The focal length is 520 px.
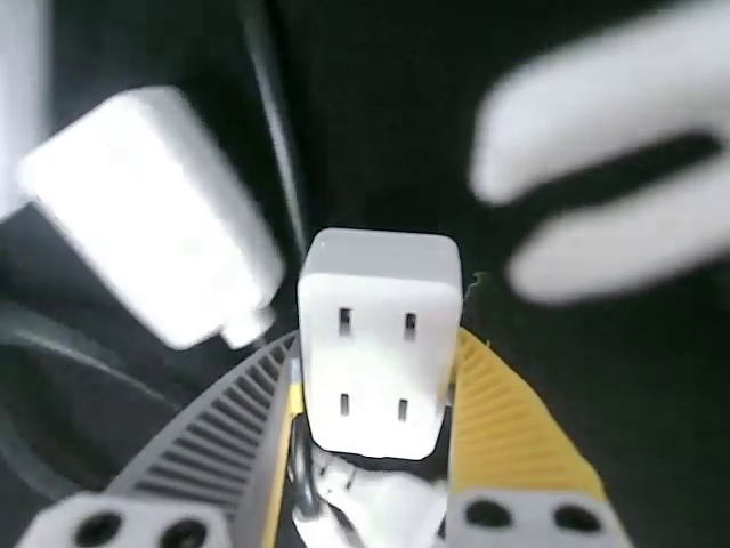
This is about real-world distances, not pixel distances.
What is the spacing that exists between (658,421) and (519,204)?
93 mm

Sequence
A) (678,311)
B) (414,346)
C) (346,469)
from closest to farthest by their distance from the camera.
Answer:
(414,346)
(678,311)
(346,469)

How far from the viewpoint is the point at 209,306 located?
5.18 inches

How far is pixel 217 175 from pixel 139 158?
1.8 centimetres

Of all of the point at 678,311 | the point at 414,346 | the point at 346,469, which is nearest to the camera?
the point at 414,346

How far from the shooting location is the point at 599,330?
15.0cm

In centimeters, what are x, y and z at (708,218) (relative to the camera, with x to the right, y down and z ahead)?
(9.2, -1.3, 13.4)

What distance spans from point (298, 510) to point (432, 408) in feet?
0.301

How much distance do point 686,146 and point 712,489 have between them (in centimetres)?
13.2

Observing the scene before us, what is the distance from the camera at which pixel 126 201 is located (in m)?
0.119

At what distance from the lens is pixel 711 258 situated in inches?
5.50

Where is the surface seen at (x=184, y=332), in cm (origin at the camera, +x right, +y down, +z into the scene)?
(-4.4, 1.7, 13.5)

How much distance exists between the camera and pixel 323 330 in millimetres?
109

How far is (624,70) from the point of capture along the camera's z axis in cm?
11.7

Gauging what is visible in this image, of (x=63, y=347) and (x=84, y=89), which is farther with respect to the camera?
(x=63, y=347)

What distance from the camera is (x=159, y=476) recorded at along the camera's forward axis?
3.28 inches

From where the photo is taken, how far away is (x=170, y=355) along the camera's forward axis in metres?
0.156

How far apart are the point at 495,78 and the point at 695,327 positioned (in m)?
0.095

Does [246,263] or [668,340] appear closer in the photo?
[246,263]

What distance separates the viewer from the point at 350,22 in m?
0.116

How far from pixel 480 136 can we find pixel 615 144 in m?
0.032

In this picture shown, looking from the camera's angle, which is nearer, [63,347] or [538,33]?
[538,33]

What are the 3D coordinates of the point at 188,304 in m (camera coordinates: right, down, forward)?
(-0.041, 0.009, 0.131)
